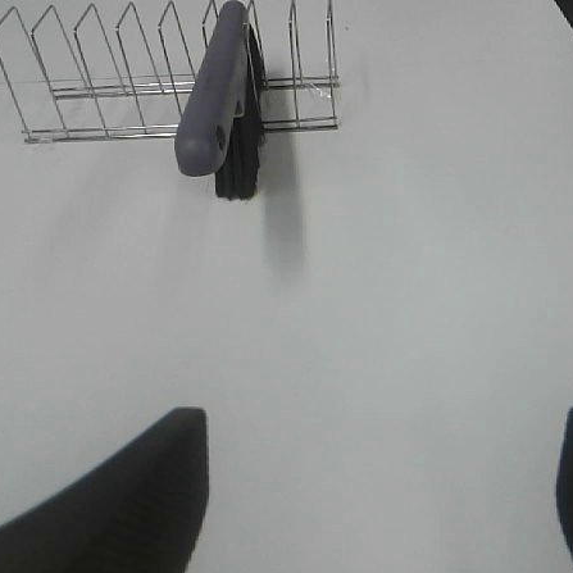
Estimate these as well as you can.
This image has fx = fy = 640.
Which way must you shift to be aligned with the brush seen at (223, 96): left or right? Use a full sentence. Aligning the TCP with the brush seen at (223, 96) requires a shift to the left.
How far must I push the gripper forward so the fingertips line up with the brush seen at (223, 96)? Use a full sentence. Projected onto the approach axis, the distance from the fingertips to the brush seen at (223, 96) comes to 14.3 inches.
From what the wrist cam shows, up or down to be dead-on the brush seen at (223, 96)? Use a full sentence. Aiming the end effector at the brush seen at (223, 96) requires, in the camera image, a move up.
